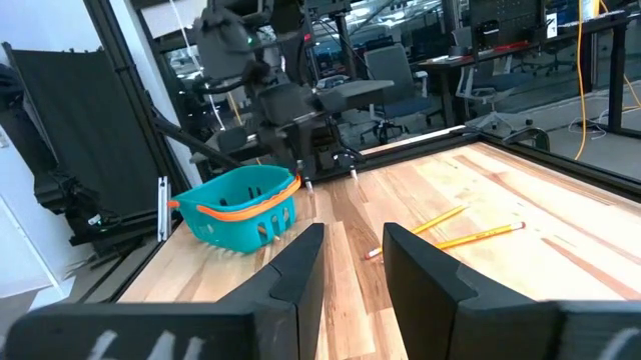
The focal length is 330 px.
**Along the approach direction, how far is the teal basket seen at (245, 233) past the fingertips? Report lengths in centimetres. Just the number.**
33.6

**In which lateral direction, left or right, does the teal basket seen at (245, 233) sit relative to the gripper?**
left

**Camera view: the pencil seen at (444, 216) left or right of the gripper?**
right

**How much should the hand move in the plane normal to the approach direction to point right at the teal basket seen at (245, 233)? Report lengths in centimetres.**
left by 13.2 and down by 19.3

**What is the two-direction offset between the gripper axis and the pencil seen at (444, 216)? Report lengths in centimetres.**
right by 16.5 and down by 16.3

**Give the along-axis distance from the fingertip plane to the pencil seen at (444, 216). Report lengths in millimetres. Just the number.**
336

